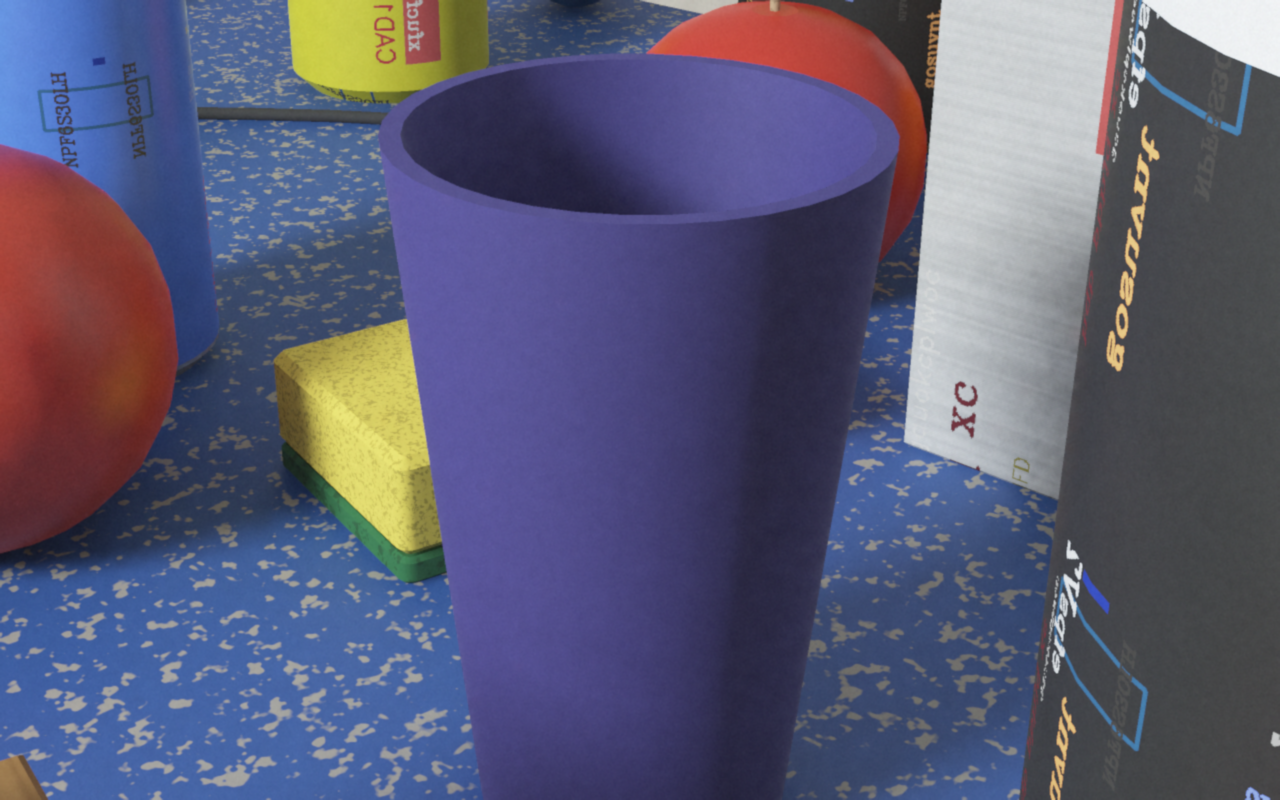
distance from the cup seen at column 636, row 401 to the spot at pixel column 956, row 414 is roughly seventeen centimetres
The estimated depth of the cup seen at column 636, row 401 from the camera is twenty-three centimetres.
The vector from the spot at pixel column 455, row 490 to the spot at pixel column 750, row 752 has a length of six centimetres.
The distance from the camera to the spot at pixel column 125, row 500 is thirty-eight centimetres.
